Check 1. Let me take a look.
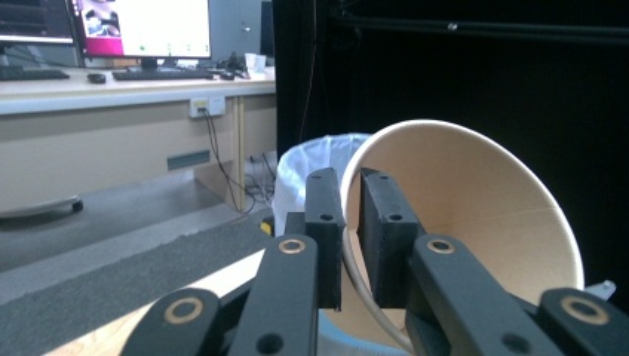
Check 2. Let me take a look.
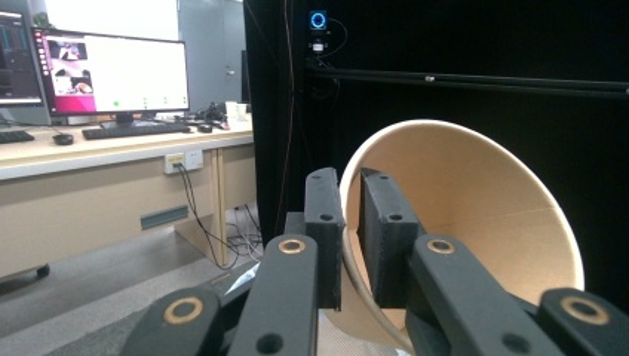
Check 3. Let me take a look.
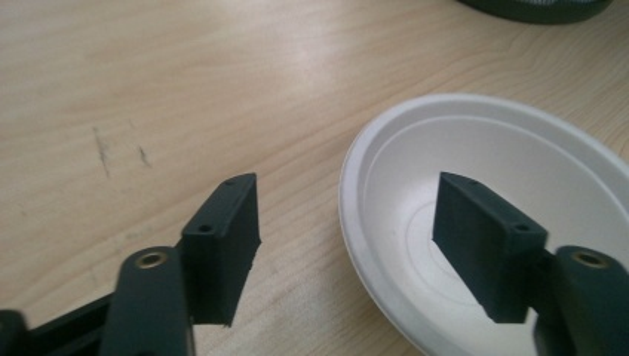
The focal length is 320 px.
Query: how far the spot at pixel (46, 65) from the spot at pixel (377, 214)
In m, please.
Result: ~0.26 m
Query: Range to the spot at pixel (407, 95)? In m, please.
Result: ~0.23 m
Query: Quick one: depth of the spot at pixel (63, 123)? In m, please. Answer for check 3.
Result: ~0.20 m
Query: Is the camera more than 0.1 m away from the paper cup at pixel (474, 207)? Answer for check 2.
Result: yes
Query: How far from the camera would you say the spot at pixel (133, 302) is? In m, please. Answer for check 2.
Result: ~1.48 m
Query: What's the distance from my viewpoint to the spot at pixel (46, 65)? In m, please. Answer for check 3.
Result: ~0.23 m
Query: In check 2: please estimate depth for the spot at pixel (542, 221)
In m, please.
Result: ~0.15 m
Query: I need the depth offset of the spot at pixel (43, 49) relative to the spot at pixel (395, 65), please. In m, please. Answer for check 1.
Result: ~0.29 m
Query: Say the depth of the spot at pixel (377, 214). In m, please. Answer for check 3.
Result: ~0.16 m
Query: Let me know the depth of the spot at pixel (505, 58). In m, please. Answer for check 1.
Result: ~0.98 m
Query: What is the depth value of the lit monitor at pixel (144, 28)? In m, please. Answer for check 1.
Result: ~1.55 m
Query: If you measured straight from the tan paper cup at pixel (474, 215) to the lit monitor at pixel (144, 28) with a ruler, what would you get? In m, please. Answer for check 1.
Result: ~1.82 m
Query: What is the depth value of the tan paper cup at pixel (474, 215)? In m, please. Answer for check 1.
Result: ~0.17 m
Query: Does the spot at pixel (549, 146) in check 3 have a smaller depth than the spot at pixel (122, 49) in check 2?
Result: yes
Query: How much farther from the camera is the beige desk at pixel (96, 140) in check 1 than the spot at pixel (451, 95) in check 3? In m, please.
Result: 1.10 m
